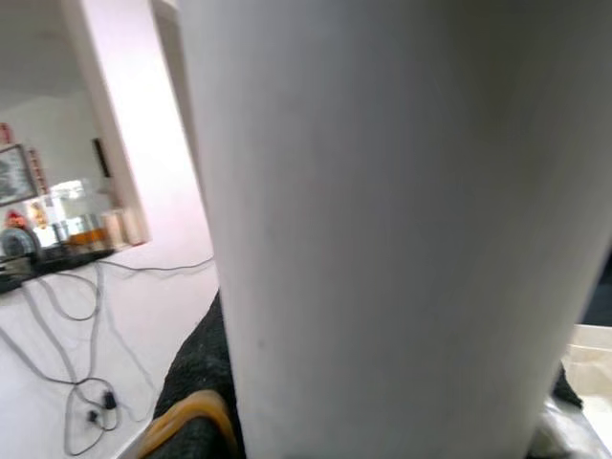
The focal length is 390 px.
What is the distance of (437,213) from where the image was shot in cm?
4.6

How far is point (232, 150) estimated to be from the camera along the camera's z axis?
0.173 ft

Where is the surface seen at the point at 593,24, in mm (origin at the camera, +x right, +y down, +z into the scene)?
(30, -21, 40)

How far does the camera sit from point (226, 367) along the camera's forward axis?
0.069 meters

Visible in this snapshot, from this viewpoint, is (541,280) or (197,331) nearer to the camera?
(541,280)

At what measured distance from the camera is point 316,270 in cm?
5.2

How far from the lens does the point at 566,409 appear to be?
65mm

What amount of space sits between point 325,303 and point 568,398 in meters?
0.049

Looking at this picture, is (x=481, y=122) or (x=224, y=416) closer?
(x=481, y=122)

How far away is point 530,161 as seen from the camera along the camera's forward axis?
0.147 feet

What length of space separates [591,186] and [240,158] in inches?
1.79

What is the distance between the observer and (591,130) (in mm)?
45

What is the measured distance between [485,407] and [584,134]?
0.137 ft

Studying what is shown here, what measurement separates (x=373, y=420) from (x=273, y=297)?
2.6 centimetres

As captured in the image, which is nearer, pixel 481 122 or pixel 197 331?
pixel 481 122

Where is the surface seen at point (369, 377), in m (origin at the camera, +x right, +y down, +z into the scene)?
(0.009, 0.022, 0.057)

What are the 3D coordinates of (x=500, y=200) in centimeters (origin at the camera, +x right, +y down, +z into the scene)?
(2.3, -0.3, 4.6)

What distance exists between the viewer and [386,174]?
0.045 metres

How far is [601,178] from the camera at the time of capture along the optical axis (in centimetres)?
4.9

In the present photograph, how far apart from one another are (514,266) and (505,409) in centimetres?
2.7
